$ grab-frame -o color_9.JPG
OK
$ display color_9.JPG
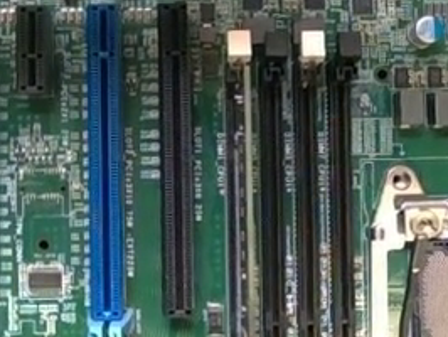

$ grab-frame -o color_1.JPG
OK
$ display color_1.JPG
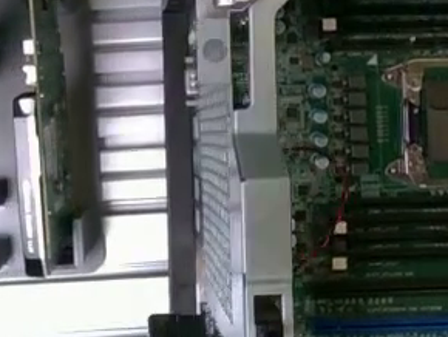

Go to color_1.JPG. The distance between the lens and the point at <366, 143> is 37.3 cm.
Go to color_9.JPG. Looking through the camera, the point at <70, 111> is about 19.6 cm away.
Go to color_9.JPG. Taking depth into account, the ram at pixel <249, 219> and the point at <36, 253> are 6.4 cm apart.
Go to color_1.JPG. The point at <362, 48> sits 37.3 cm from the camera.
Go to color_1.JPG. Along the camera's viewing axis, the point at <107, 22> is 36.9 cm out.
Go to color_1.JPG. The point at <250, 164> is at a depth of 21.8 cm.
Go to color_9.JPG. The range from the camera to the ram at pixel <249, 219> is 19.6 cm.
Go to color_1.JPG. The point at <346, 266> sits 36.3 cm from the camera.
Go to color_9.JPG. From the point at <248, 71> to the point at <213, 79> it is 1.4 cm.
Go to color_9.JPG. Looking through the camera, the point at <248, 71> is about 18.9 cm away.
